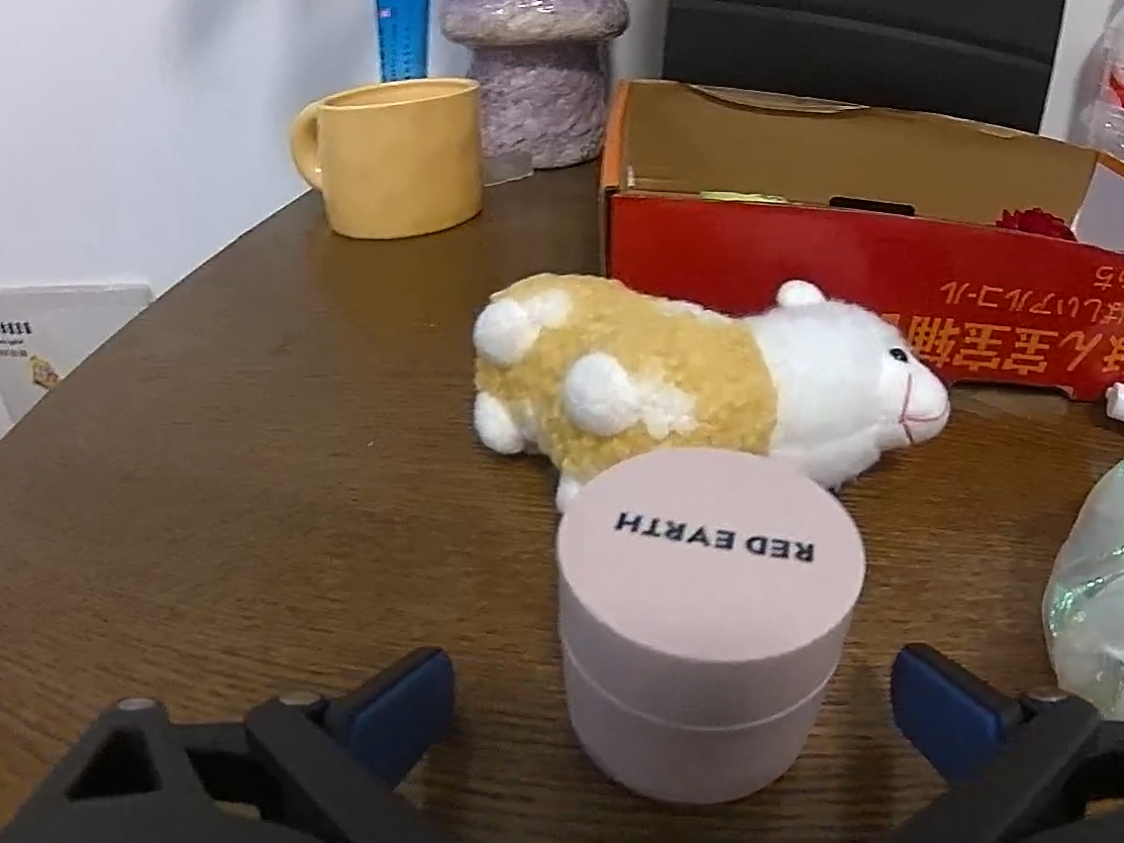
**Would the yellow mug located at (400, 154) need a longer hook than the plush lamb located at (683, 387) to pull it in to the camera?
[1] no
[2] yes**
2

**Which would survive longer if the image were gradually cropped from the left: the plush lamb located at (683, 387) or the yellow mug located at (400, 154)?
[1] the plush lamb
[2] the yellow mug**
1

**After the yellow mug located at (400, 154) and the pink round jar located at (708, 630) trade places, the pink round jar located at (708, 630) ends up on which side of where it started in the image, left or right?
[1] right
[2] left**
2

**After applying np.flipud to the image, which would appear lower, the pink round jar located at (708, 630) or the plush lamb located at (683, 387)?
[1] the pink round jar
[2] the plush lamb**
2

